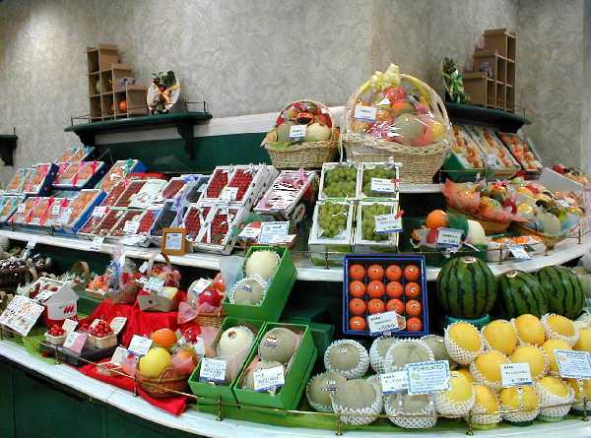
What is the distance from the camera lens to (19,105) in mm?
7234

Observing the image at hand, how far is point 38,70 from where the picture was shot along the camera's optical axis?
682cm

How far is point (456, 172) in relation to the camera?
3373 mm

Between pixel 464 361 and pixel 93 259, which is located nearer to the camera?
pixel 464 361

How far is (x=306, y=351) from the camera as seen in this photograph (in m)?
2.29

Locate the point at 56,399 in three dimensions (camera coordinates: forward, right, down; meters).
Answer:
(3.00, -1.29, 0.97)

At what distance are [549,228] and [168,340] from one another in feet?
7.37

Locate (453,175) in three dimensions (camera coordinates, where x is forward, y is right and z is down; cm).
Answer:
(342, 97, -27)

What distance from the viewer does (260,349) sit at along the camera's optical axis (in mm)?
2262

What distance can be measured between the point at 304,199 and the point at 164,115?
78.9 inches

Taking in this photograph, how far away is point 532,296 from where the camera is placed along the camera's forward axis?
250 cm

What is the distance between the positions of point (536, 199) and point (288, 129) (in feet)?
5.35

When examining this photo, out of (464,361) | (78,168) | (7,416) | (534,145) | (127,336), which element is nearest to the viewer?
(464,361)

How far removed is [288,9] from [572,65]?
3.99 m

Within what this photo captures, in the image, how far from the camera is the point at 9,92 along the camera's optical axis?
741 centimetres

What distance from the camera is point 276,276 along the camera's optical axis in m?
2.50

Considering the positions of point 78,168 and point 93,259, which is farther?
point 78,168

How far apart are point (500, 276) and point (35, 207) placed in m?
4.02

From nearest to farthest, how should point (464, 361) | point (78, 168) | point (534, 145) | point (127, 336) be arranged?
point (464, 361) → point (127, 336) → point (78, 168) → point (534, 145)

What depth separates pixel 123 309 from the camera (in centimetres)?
308

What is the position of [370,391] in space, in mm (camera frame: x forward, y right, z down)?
(2104, 285, 653)

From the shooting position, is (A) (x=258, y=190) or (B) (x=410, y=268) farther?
(A) (x=258, y=190)

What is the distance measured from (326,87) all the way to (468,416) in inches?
105
